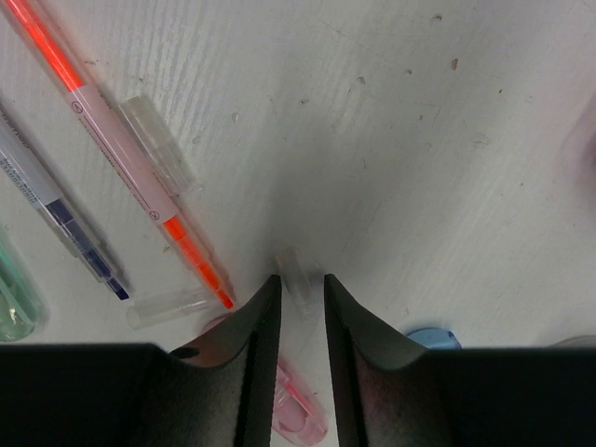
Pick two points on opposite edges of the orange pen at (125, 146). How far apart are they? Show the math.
True size ~ 1.1 cm
Opposite edges: (108, 159), (135, 139)
Apparent size = sqrt((135 - 108)**2 + (159 - 139)**2) = 34 px
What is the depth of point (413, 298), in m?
0.160
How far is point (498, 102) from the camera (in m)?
0.128
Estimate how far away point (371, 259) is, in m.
0.150
